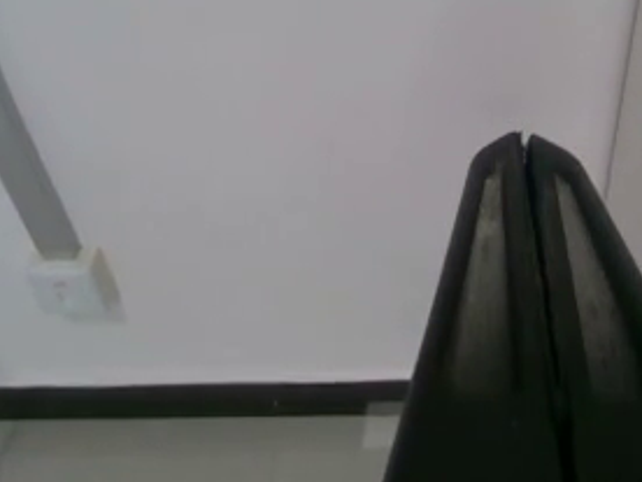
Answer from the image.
Which of the point at (94, 15) and the point at (364, 431) is the camera farther from? Answer: The point at (364, 431)
is the point at (366, 110) nearer to camera compared to the point at (250, 271) Answer: Yes
How much is the distance from the point at (364, 431) to the point at (82, 15)? Answer: About 68.7 cm
What's the z-distance of the point at (403, 287) from the camera? Answer: About 95.8 cm
